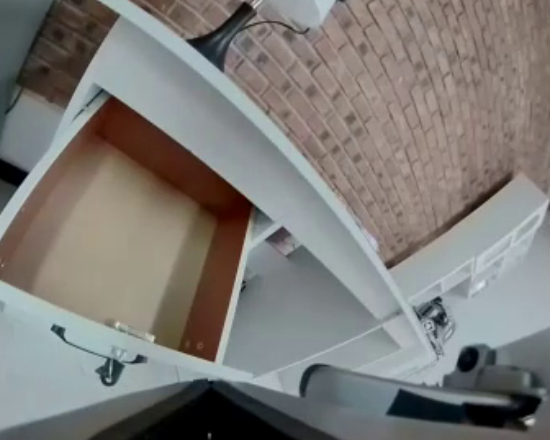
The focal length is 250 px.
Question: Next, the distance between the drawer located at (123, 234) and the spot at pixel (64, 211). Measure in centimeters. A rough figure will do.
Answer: 9 cm

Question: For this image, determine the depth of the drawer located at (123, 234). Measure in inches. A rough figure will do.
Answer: 13 in

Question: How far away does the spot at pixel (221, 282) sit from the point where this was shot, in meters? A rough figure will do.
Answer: 0.36 m

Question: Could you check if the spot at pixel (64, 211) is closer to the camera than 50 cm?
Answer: Yes

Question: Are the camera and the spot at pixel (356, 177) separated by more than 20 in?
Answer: Yes

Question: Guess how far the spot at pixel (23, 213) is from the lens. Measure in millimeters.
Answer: 169 mm

